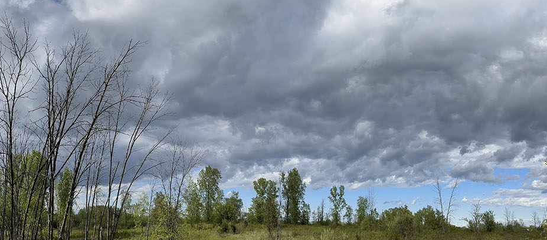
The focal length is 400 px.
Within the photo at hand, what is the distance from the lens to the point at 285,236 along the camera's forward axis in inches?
1105

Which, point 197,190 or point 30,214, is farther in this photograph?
point 197,190

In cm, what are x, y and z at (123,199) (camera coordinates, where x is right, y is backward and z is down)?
(-805, -2034, 429)

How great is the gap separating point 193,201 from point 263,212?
1847 cm

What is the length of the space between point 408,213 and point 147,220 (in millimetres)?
19042

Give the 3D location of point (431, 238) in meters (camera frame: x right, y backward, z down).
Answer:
(9.50, -26.51, 7.35)

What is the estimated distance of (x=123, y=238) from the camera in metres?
38.6

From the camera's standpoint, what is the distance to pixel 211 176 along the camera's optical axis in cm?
5573

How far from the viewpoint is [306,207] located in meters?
54.6

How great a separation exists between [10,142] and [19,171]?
141 inches

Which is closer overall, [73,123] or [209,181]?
[73,123]

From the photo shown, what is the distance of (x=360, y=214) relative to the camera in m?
53.9

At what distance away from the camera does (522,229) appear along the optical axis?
32625 mm

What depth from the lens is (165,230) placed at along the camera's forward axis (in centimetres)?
1796

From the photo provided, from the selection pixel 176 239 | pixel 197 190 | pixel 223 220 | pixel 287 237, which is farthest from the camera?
pixel 197 190

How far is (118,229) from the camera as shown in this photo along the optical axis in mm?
45995

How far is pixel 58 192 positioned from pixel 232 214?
19340 mm

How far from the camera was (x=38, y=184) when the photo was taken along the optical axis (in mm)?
14005

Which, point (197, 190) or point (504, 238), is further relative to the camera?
point (197, 190)

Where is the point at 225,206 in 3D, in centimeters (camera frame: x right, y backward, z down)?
(-578, -4604, 1012)

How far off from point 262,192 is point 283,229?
55.3 ft

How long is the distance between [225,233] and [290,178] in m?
19.2

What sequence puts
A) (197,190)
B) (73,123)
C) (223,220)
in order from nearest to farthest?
(73,123) → (223,220) → (197,190)
